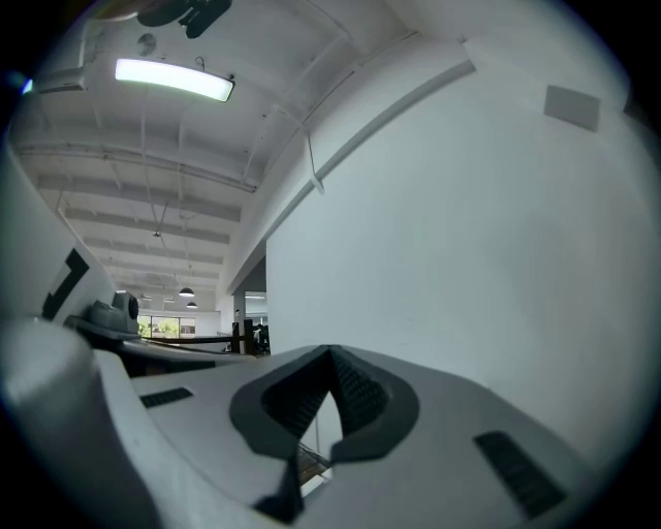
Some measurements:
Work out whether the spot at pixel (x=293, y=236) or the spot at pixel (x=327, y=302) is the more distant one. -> The spot at pixel (x=293, y=236)
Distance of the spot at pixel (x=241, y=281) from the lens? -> 9.8 feet
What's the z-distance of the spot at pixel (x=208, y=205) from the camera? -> 8.6 feet
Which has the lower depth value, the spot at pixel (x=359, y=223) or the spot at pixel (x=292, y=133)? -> The spot at pixel (x=359, y=223)
